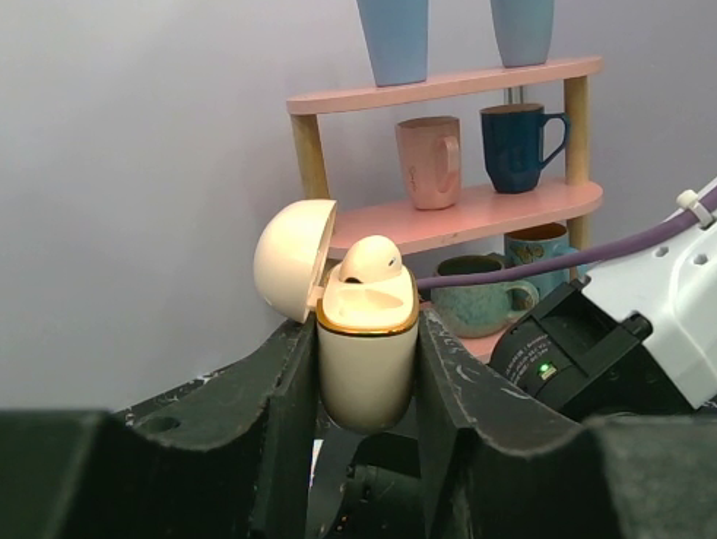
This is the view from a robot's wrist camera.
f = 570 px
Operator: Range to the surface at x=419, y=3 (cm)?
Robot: 61.1
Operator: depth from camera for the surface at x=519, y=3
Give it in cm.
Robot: 65.3
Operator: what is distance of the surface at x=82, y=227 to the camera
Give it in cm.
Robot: 67.7
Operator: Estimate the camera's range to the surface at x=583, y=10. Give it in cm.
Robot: 87.0
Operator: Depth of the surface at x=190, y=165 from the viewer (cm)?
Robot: 73.5
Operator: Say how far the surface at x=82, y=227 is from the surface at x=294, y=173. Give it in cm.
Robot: 29.1
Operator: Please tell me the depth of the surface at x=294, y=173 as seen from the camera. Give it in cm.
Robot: 82.6
